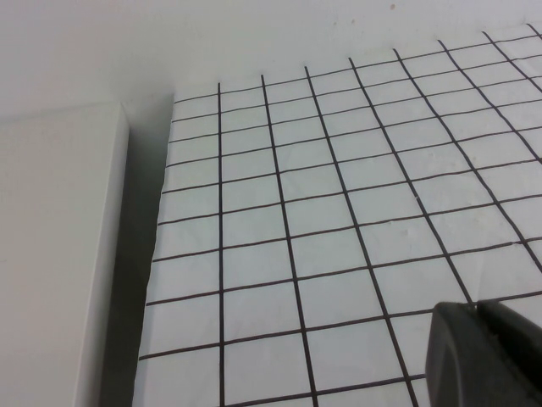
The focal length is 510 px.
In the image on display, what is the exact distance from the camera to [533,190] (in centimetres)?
36.4

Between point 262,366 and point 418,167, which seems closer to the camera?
point 262,366

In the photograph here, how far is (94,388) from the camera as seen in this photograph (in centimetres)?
31.9

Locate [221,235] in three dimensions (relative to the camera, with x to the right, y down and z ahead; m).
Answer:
(-0.035, 0.019, 0.383)

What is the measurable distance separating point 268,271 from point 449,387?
25.2 centimetres

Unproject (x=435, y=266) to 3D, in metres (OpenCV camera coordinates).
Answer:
(0.106, 0.036, 0.326)

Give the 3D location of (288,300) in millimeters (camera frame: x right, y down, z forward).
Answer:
(13, 57, 323)

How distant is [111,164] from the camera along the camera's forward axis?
19.71 inches

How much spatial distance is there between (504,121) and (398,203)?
0.136 metres

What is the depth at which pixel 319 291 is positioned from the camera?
12.80 inches

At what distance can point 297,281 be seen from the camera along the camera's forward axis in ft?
1.097

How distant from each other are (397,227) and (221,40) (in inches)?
12.36

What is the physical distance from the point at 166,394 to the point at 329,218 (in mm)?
167

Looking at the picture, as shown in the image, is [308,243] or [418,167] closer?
[308,243]

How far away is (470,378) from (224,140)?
42.5 cm

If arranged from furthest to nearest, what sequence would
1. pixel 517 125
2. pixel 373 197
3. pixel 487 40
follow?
pixel 487 40
pixel 517 125
pixel 373 197

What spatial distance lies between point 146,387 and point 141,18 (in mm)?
393

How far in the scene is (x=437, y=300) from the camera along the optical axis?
0.306m

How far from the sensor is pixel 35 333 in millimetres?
339

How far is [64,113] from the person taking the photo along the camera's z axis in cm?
59.4

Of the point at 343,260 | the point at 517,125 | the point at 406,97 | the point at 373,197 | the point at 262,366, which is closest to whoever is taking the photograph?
the point at 262,366

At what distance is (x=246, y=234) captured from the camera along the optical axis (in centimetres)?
37.9

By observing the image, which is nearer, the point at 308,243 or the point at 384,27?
the point at 308,243
